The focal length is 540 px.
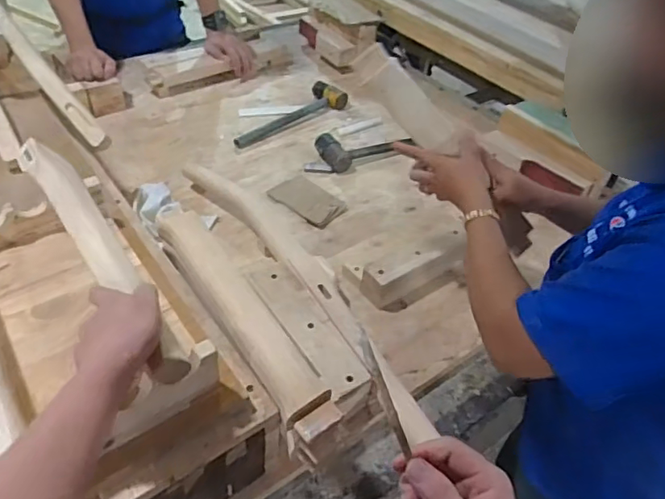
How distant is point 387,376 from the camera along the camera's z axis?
0.706m

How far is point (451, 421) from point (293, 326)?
0.845 feet

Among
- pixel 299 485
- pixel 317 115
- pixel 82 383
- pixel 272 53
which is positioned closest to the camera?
pixel 82 383

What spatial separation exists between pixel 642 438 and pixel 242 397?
1.534 ft

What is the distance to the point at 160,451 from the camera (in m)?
0.538

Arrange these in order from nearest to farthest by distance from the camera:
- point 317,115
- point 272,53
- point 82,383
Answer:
point 82,383 → point 317,115 → point 272,53

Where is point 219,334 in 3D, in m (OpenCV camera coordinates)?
(-0.138, 0.104, 0.658)

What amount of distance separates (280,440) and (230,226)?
0.464m

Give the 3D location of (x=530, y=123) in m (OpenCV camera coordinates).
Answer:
(0.406, -0.257, 1.101)

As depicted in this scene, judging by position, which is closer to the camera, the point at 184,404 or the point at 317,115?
the point at 184,404

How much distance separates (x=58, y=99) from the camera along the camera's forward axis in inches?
34.99

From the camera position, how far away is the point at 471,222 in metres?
0.695

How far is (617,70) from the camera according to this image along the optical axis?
545 millimetres

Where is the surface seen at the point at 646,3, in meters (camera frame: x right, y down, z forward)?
(0.301, -0.236, 0.517)

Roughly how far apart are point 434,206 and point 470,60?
0.504 meters

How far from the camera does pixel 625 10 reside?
53.0cm

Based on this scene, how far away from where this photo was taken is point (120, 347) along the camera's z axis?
1.397ft

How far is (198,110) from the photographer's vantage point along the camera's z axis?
1.297 m

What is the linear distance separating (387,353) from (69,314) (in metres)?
0.434

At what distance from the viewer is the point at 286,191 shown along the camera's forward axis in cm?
107.7

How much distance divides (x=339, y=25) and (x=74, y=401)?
1.300 meters

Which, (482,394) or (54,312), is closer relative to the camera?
(54,312)

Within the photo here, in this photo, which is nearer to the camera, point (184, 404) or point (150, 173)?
point (184, 404)
